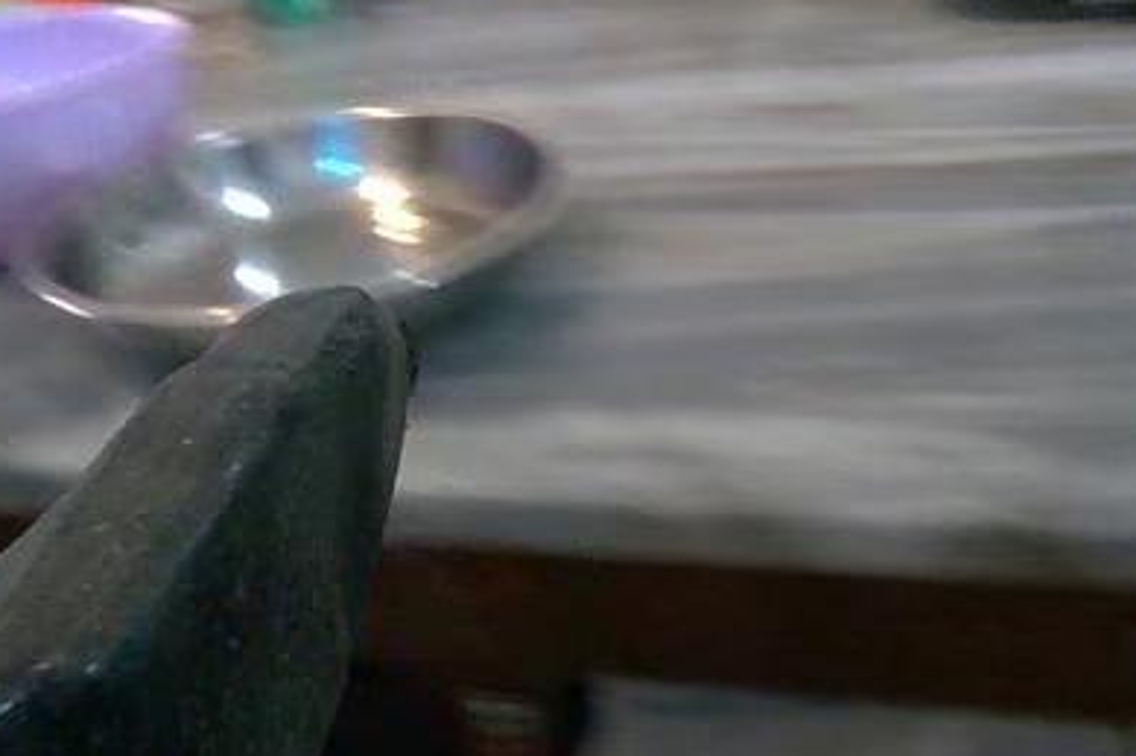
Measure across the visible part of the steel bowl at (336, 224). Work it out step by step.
Actual span ≈ 15.1 cm
Endpoints: (42, 247), (558, 208)
Span in the image = √((558 - 42)² + (247 - 208)²) = 517 px
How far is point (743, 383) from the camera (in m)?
0.294
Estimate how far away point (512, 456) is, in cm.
27.6
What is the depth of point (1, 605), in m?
0.060
